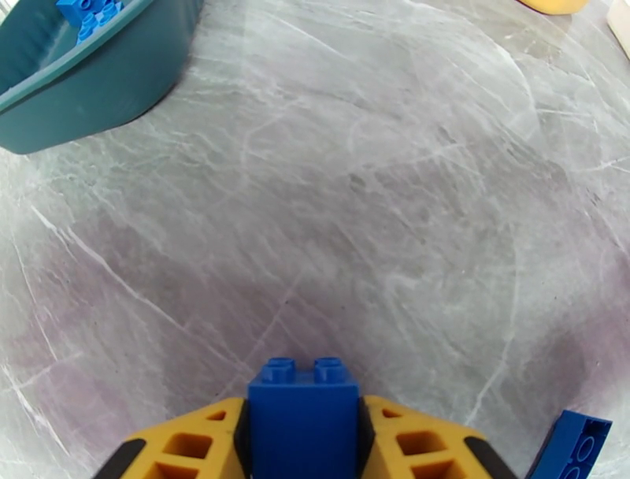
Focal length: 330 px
(1) Checking: how far is the surface at column 261, row 409 from my camera right now? [centimeters]
Solution: about 8.3 cm
(2) Range to the teal tray @ column 87, row 91? [centimeters]
Solution: about 9.8 cm
(3) Please identify which of the surface at column 84, row 146 and the surface at column 247, row 366 is nearest the camera.
Solution: the surface at column 247, row 366
(4) In the actual world, the surface at column 261, row 409 is how far from the surface at column 458, row 208? [centimeters]
Solution: about 10.8 cm
(5) Can you tell how far the surface at column 307, row 103 is from the camera? [centimeters]
Solution: about 13.9 cm
(6) Depth of the surface at column 125, row 349 from the viewer? [centimeters]
Solution: about 11.9 cm
